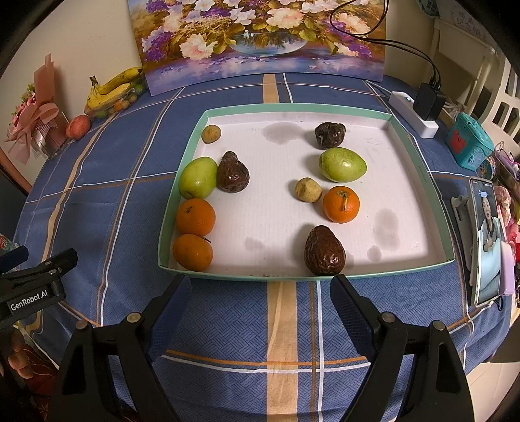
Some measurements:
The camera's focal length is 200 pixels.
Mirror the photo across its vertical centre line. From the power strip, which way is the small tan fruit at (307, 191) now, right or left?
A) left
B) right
B) right
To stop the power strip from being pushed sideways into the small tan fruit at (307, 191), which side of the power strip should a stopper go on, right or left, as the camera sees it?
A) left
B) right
A) left
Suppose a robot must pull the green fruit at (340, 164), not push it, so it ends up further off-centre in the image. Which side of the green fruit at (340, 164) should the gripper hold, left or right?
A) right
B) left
A) right
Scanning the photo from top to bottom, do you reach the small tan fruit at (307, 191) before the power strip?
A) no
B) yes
A) no
